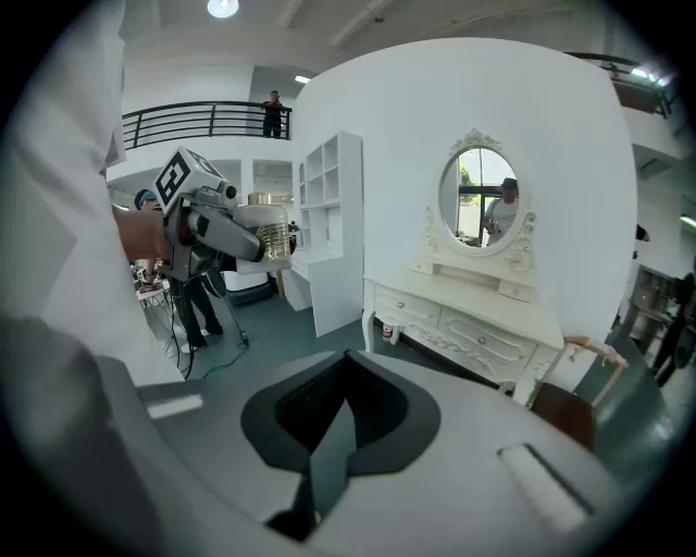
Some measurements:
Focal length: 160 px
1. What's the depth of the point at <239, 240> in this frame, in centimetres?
14.6 cm
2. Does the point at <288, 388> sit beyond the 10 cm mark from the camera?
no
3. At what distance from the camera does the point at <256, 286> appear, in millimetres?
2135 mm
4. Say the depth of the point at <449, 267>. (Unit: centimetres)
85.0 cm
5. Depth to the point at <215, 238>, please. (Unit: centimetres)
14.3 cm
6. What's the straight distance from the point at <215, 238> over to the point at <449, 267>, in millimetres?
1004 mm
